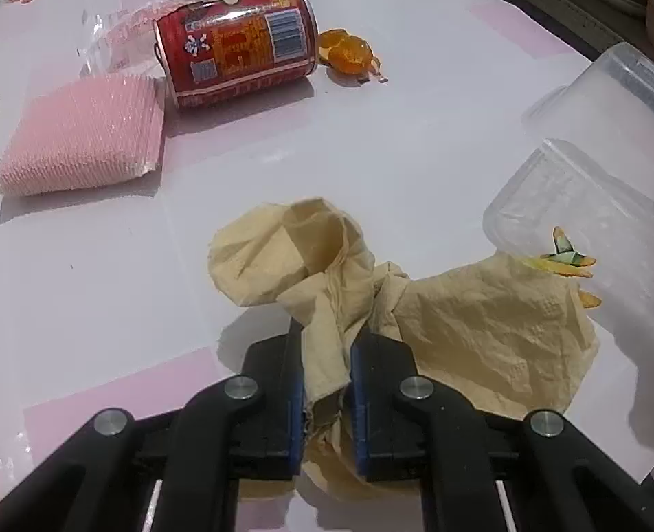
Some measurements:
<question>How much distance lies between the worktop at (396, 139) and the crumpled tan paper at (492, 317), point to point?</question>
<answer>0.163 m</answer>
<question>How much distance lies between the spot at pixel (317, 253) and the spot at pixel (472, 228), point to point?</question>
<answer>0.100 m</answer>
<question>How much distance lies between the spot at pixel (543, 326) and the spot at pixel (339, 524), point to point?</question>
<answer>0.099 m</answer>
<question>How much distance lies between the spot at pixel (324, 407) and the spot at pixel (58, 205), point to point?</question>
<answer>0.195 m</answer>
<question>From where the camera is, is the crumpled tan paper at (492, 317) the more distant one compared to the worktop at (396, 139)?</question>
<answer>No</answer>
<question>Guess how far the spot at pixel (58, 205) is from the lens.</question>
<answer>0.201 m</answer>
